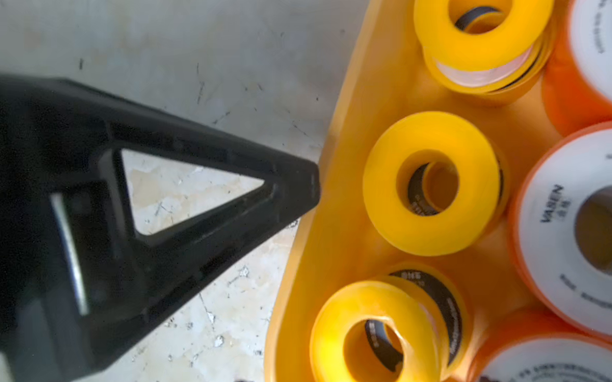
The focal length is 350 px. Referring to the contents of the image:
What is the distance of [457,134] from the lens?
0.133 metres

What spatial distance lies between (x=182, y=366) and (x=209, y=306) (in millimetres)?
40

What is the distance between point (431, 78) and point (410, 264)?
0.090m

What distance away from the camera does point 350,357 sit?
0.133 meters

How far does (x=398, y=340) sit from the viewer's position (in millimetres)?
136

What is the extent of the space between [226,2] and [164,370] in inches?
9.39

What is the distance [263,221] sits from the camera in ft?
0.347

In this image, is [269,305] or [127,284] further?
[269,305]

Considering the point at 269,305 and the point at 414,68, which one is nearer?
the point at 414,68

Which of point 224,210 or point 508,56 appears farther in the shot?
point 508,56

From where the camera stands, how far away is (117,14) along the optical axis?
0.310 metres

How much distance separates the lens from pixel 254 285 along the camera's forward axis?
21.9 cm

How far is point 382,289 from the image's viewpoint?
0.421 ft

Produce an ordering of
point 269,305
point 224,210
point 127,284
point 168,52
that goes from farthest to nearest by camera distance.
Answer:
point 168,52 > point 269,305 > point 224,210 > point 127,284

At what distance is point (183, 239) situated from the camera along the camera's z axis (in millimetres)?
95

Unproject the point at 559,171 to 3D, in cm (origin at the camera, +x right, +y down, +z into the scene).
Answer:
(9.0, -0.6, 11.3)

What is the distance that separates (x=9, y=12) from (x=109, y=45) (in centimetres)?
14.7

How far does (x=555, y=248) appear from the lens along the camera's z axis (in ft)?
0.363

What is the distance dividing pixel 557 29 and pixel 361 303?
0.140 meters

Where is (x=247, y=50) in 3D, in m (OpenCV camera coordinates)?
(-0.038, -0.089, 0.248)

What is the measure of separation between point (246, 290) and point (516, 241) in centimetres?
15.8

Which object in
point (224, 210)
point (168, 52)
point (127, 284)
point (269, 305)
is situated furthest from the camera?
point (168, 52)

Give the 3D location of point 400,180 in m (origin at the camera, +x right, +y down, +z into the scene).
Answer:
(0.041, -0.004, 0.146)
